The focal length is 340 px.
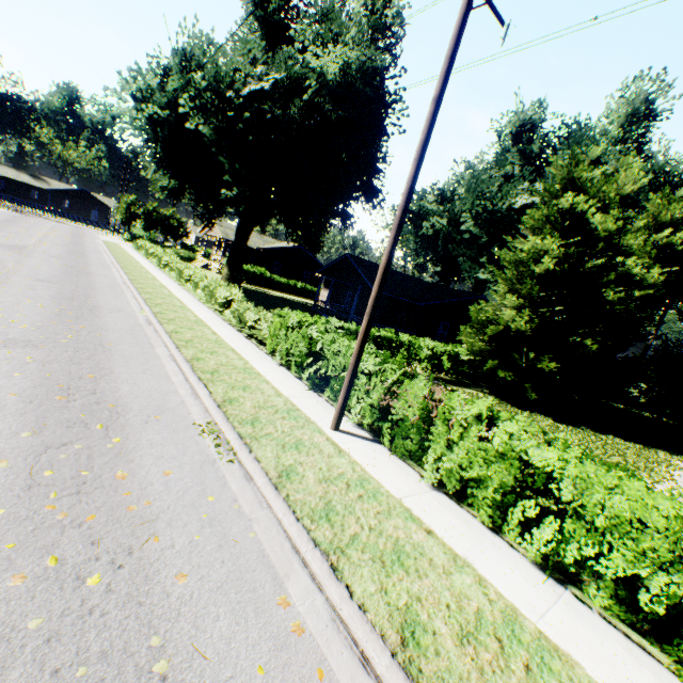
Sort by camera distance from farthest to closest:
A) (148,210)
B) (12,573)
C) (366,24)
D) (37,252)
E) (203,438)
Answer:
(148,210)
(366,24)
(37,252)
(203,438)
(12,573)

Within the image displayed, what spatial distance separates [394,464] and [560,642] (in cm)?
343

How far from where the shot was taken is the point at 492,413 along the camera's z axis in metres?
6.46

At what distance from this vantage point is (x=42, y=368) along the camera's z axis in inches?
260

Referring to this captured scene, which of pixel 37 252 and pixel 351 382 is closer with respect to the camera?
pixel 351 382

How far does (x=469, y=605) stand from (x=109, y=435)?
5419 mm

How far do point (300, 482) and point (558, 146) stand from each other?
38032 millimetres

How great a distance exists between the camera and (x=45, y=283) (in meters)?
13.1

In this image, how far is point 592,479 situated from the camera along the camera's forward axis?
187 inches

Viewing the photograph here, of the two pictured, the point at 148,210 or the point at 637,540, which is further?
the point at 148,210

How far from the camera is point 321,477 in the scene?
561 centimetres

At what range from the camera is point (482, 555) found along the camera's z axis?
4906 millimetres

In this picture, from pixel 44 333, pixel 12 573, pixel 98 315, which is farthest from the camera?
pixel 98 315

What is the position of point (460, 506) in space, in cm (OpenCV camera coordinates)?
(210, 291, 602)

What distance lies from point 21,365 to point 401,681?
310 inches

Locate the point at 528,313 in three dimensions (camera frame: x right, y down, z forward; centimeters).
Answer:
(860, -130, 1569)

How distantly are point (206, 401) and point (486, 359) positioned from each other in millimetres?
14034

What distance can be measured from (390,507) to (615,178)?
70.8 feet

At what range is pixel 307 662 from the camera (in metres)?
2.99

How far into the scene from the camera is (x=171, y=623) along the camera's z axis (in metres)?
2.96

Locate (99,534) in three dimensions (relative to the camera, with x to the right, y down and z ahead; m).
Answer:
(-2.53, 2.02, 3.58)

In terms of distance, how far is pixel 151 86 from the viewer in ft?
79.0

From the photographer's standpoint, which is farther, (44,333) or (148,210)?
(148,210)
